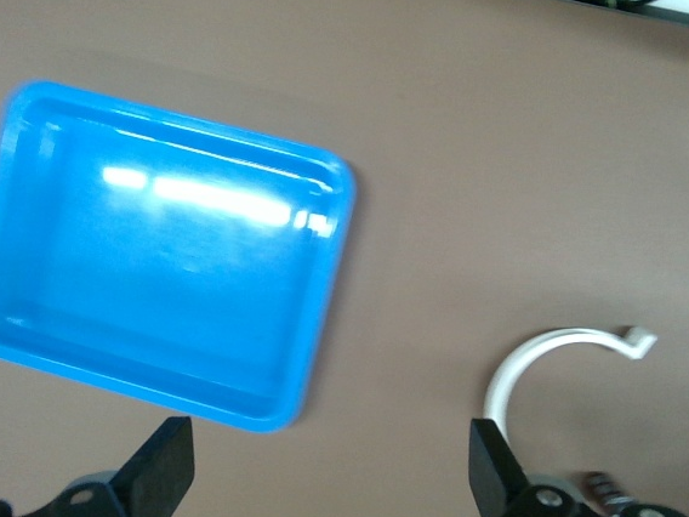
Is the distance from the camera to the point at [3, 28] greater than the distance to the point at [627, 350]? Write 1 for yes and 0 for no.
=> 1
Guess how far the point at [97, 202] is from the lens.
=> 464 millimetres.
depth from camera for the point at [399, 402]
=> Approximately 444 millimetres.
